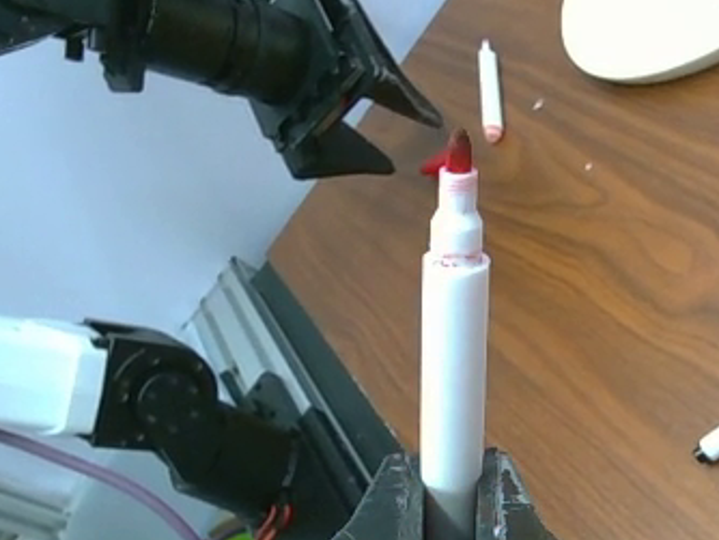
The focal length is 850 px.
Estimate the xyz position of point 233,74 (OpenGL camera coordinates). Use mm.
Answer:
(-69, 109, -505)

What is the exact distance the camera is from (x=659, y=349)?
1.240 ft

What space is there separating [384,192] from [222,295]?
0.210m

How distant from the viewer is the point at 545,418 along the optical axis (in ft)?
1.350

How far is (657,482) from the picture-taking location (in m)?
0.341

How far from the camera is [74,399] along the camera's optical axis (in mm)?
458

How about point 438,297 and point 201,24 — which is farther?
point 201,24

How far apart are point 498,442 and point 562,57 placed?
0.271 meters

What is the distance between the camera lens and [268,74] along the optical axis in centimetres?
51.7

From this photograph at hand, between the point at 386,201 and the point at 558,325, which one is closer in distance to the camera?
the point at 558,325

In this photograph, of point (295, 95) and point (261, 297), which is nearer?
point (295, 95)

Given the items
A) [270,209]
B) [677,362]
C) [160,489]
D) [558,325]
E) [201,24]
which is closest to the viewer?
[677,362]

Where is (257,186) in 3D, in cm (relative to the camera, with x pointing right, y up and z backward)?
(-8.9, 7.3, -78.4)

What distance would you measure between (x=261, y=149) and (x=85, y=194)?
15.1 cm

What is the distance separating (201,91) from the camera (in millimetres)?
736

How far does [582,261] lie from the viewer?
0.449 metres

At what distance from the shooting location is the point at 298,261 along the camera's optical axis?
72.2 cm

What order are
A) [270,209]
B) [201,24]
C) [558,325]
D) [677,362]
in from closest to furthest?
1. [677,362]
2. [558,325]
3. [201,24]
4. [270,209]

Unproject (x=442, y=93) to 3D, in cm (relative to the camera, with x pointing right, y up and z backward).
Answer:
(6.5, 13.5, -66.9)

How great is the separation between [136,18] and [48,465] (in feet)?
1.666

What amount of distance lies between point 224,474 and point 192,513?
16.2 centimetres

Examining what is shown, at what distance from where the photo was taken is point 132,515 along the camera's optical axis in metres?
0.718

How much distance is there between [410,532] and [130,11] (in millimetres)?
408
